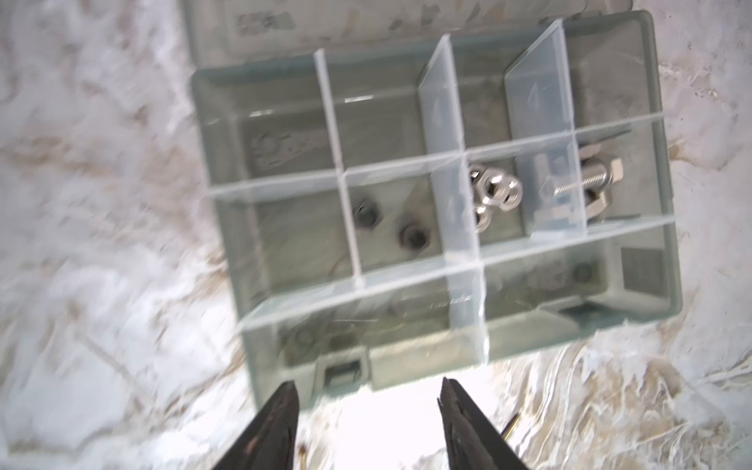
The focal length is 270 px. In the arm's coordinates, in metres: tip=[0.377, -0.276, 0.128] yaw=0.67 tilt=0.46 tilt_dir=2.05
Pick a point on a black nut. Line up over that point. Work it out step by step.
Black nut: pixel (413, 235)
Spot straight below the gripper: (354, 313)
Offset right in the picture: about 0.047 m
Offset up in the picture: about 0.057 m
Picture right, in the arm's axes = (cos(yaw), sin(yaw)) = (cos(0.67), sin(0.67)) = (0.784, 0.621)
Picture up, in the arm's axes = (-sin(yaw), cos(yaw)) = (-0.621, 0.784)
Move = offset right * picture right + offset up * picture up = 0.047 * (0.784, 0.621) + 0.057 * (-0.621, 0.784) = (0.001, 0.074) m
New position = tip + move = (0.377, -0.276) + (0.001, 0.074) = (0.378, -0.202) m
Length of the move = sqrt(0.001^2 + 0.074^2) = 0.074 m
Lined up before moving (within 0.02 m)? 0.074 >= 0.02, so no
